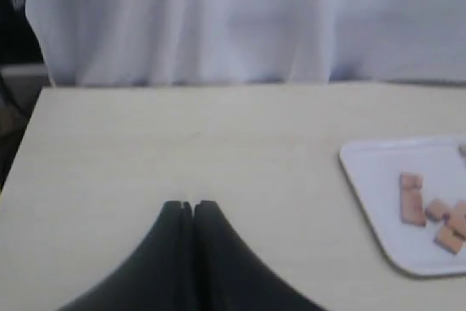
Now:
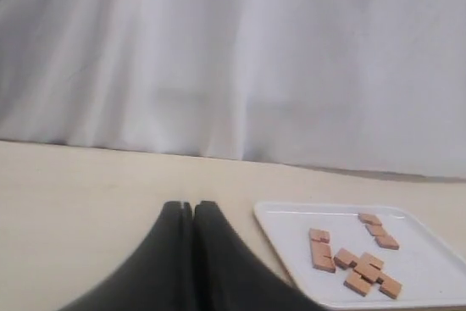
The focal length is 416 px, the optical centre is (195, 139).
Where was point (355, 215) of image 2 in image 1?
[455, 148]
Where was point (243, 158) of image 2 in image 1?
[330, 78]
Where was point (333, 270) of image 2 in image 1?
[423, 224]
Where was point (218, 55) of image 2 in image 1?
out of view
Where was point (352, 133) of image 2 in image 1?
[463, 42]
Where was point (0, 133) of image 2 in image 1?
[87, 78]
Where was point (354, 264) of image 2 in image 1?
[447, 217]
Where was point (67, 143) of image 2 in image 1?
[149, 83]
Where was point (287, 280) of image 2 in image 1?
[372, 238]
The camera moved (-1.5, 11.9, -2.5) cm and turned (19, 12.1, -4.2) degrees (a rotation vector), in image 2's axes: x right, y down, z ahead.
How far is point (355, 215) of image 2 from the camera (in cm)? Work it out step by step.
Same point in image 1: (455, 148)
Lens distortion: small
Corrected for the turn = (455, 148) rotated by (-19, -12.1, 4.2) degrees = (352, 300)
Shift in y = 300 - 215 = 85 px
Pixels from centre = 300 - 139 = 161 px
Depth = (focal length * move down - pixels from centre * move ahead) / shift = (416 * 11.9 - 161 * (-2.5)) / 85 = (4950.4 - (-402.5)) / 85 = 5352.9 / 85 = 63.0 cm
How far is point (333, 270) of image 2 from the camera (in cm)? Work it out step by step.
Same point in image 1: (423, 224)
Lens distortion: small
Corrected for the turn = (423, 224) rotated by (-19, -12.1, 4.2) degrees = (329, 384)
Shift in y = 384 - 270 = 114 px
Pixels from centre = 384 - 139 = 245 px
Depth = (focal length * move down - pixels from centre * move ahead) / shift = (416 * 11.9 - 245 * (-2.5)) / 114 = (4950.4 - (-612.5)) / 114 = 5562.9 / 114 = 48.8 cm
